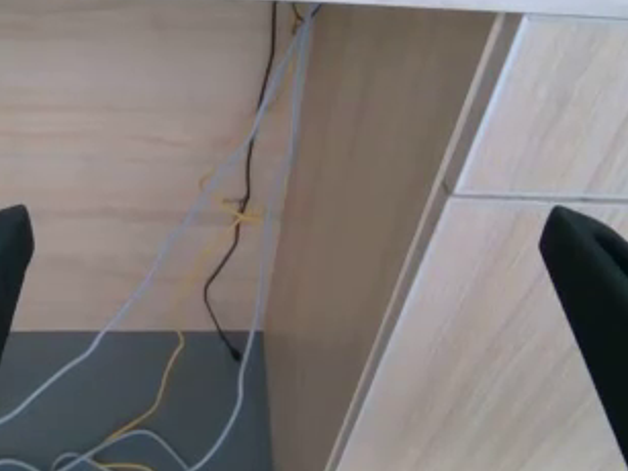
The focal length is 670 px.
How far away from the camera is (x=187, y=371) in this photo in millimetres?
1245

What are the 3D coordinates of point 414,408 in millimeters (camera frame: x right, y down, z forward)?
(94, 165, 660)

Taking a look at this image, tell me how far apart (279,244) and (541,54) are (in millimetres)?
741

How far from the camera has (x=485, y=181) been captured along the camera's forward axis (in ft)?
1.498

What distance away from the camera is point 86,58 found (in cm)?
88.3

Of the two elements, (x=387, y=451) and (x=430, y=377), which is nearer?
(x=430, y=377)

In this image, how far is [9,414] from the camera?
1.144 metres

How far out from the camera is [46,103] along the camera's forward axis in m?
0.923

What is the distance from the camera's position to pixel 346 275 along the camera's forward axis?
27.09 inches

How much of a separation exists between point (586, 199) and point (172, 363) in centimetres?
92.9

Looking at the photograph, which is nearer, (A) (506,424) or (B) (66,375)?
(A) (506,424)

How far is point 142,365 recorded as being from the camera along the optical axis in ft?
4.073

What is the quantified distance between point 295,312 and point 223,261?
0.266 m

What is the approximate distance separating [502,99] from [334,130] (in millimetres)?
351

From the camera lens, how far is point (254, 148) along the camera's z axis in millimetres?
1014

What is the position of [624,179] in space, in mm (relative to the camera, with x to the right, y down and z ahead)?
(201, -36, 470)

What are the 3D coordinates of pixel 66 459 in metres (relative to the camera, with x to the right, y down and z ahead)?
(-0.417, 0.379, 1.107)

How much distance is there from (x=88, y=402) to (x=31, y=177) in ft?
1.399

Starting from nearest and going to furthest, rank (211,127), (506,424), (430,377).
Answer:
(430,377), (506,424), (211,127)

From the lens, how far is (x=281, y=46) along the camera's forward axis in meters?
0.903

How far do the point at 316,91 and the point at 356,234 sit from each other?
0.261 m

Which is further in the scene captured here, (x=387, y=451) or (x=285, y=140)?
(x=285, y=140)

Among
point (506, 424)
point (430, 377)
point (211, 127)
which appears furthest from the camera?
point (211, 127)
